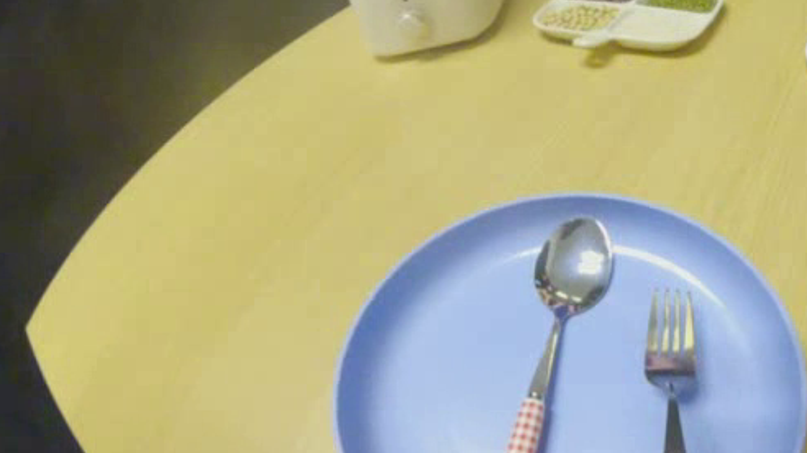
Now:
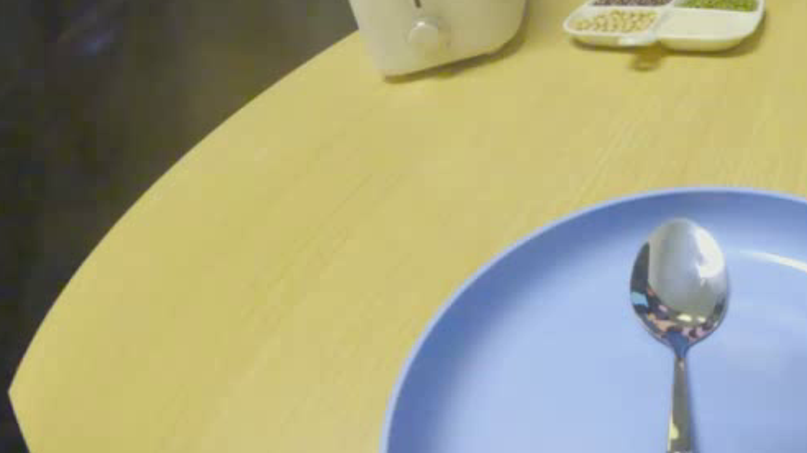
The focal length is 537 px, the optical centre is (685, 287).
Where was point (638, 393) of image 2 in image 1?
[522, 354]
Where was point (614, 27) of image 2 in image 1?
[576, 23]
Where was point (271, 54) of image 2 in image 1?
[279, 12]
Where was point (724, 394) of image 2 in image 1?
[590, 363]
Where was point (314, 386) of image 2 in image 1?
[295, 331]
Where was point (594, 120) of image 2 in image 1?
[540, 117]
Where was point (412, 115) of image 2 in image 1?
[392, 98]
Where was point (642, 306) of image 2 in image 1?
[539, 283]
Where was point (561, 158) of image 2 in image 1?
[505, 152]
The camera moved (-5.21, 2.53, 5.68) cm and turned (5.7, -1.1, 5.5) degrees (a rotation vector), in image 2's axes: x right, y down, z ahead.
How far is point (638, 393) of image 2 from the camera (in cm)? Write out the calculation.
In image 1: (522, 354)
Lens distortion: too large to triangulate
Depth by eye ≈ 18.7 cm
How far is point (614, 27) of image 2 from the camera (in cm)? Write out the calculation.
In image 1: (576, 23)
Lens distortion: too large to triangulate
Depth by eye ≈ 37.5 cm
